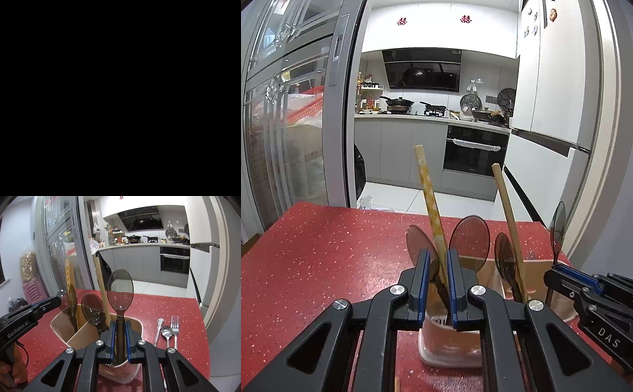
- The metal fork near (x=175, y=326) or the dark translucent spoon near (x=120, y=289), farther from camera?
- The metal fork.
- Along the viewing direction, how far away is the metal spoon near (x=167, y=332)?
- 228 millimetres.
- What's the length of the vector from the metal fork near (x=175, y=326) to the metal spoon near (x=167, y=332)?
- 38 millimetres.
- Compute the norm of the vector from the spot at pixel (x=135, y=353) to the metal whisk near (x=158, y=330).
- 210 millimetres.
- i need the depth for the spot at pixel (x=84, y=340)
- 134 millimetres.
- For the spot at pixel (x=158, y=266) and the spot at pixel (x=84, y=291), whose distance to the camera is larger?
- The spot at pixel (x=158, y=266).
